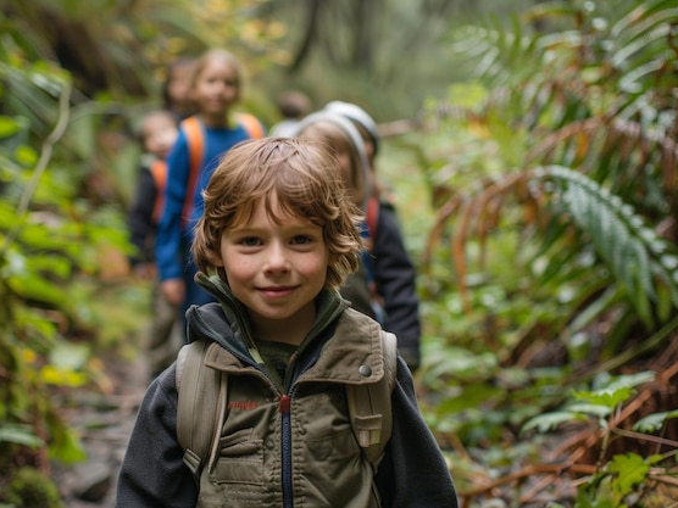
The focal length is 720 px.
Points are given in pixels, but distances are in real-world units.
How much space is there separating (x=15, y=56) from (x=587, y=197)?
11.6ft

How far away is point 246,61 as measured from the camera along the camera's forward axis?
10.1m

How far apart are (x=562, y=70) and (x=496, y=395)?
1764 millimetres

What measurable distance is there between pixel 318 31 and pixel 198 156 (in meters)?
9.03

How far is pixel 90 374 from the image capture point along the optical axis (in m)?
4.92

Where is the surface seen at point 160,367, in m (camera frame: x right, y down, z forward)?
(-1.12, 0.71, 4.53)

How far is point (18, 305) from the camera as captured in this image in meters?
3.52

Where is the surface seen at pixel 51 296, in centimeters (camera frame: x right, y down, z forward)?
(-162, 24, 405)

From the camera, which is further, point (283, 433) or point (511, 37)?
point (511, 37)

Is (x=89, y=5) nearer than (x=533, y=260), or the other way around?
(x=533, y=260)

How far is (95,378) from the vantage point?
16.0ft

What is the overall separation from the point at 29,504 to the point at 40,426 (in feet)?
1.25

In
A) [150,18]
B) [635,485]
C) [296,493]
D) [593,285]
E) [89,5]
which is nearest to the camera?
[296,493]

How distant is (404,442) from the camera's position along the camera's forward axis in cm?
171

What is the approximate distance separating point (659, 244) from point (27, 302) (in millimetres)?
4455

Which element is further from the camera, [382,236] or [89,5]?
[89,5]

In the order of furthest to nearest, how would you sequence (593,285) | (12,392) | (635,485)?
(593,285) → (12,392) → (635,485)

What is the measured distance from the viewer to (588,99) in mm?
3793

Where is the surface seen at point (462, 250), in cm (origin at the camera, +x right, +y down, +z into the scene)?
(58, -2, 339)

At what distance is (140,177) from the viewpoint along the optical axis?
16.8 ft

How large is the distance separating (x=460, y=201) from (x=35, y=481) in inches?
88.0

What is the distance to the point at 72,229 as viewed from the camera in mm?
3310

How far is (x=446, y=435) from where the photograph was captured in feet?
12.2
